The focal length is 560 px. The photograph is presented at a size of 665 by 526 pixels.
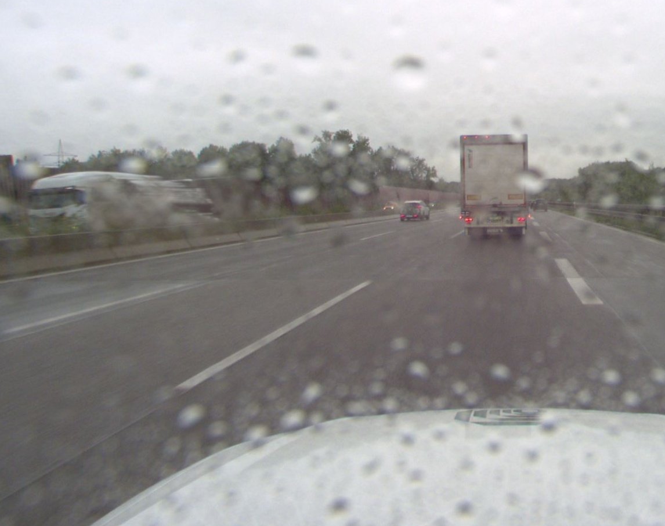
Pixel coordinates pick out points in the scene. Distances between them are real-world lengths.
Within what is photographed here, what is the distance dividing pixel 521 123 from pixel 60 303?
14761 millimetres

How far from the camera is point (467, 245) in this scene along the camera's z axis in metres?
18.1

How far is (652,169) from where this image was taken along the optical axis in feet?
166

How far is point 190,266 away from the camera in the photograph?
51.1ft

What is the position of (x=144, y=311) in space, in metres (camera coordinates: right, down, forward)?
(-2.46, 0.62, 9.20)

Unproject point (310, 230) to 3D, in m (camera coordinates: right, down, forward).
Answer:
(-0.79, -1.71, 31.06)

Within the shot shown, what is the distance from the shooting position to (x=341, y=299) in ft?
29.7

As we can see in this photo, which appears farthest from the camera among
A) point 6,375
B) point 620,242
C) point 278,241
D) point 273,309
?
point 278,241

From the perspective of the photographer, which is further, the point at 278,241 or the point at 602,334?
the point at 278,241

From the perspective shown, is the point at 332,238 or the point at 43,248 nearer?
the point at 43,248

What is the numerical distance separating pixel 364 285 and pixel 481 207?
10755 millimetres

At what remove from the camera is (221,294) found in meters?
10.3

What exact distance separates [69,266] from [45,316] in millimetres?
7141

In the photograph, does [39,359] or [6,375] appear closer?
[6,375]

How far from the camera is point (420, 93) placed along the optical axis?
1954 centimetres

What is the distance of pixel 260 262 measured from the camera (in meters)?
15.6

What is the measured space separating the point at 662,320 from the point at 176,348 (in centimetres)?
549

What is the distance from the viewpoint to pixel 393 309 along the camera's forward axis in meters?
7.93

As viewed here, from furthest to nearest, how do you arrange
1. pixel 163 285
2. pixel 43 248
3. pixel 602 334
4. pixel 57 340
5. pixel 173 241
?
pixel 173 241 > pixel 43 248 > pixel 163 285 > pixel 57 340 > pixel 602 334

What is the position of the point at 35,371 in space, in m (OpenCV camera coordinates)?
(-2.59, 0.94, 6.41)

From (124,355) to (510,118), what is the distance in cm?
1605

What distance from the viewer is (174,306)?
9.51m

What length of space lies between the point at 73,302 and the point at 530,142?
14.6 meters
